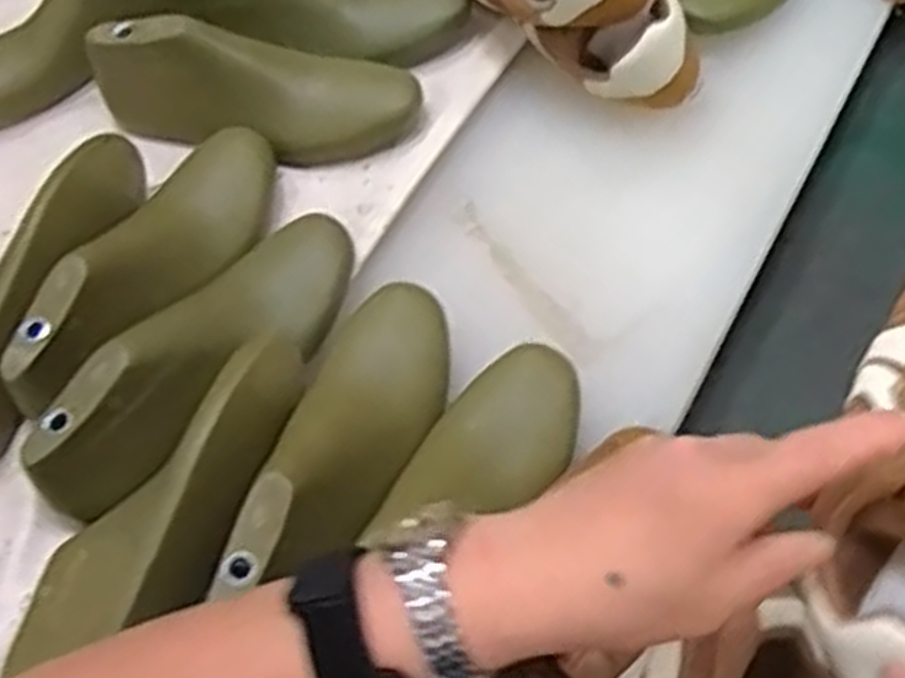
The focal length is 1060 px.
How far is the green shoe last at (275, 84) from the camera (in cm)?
73.1
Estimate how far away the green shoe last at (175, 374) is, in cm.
62.3
